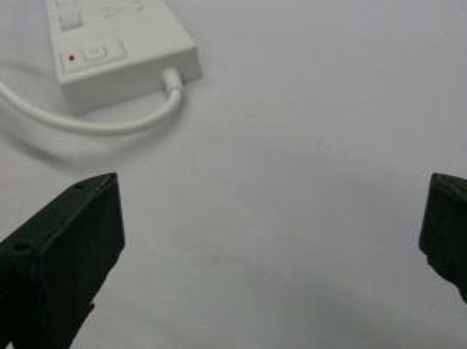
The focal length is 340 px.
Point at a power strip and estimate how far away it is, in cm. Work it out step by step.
Position in the image: (121, 40)
Edge pixels: (53, 46), (178, 23)
Apparent size = √((178 − 53)² + (46 − 23)²) = 127 px
Actual size ≈ 8.4 cm
Depth = focal length × actual size / apparent size = 340 × 8.4 / 127 = 22.5 cm
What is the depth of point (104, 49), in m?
0.215
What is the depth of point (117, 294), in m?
0.136
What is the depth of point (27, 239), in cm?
6.2
